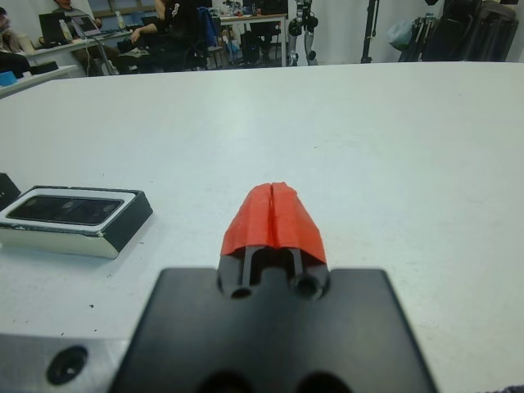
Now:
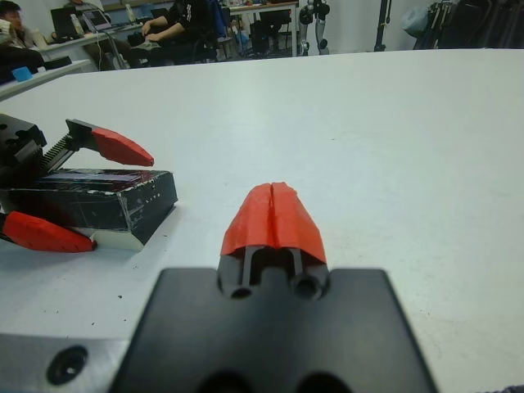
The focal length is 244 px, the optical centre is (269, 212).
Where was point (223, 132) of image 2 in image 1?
[209, 136]
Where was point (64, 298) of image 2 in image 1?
[32, 308]
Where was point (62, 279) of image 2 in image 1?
[32, 288]
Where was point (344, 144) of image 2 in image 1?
[331, 149]
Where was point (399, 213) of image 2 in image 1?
[386, 217]
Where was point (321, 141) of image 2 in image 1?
[308, 146]
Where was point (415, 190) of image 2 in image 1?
[401, 194]
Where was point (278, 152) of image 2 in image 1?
[265, 157]
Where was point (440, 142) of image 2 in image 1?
[425, 147]
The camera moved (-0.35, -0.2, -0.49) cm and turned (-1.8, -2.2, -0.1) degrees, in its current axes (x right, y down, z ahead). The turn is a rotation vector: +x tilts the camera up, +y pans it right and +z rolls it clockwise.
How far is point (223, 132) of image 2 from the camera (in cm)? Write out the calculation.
In image 1: (209, 136)
Lens distortion: small
Without the rotation = (209, 136) rotated by (1.8, 2.2, 0.1) degrees = (218, 128)
Shift in x = 218 - 223 = -5 px, too small to triangulate
Estimated depth: about 29.0 cm
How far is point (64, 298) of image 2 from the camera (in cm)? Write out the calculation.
In image 1: (32, 308)
Lens distortion: too large to triangulate
Estimated depth: about 13.4 cm
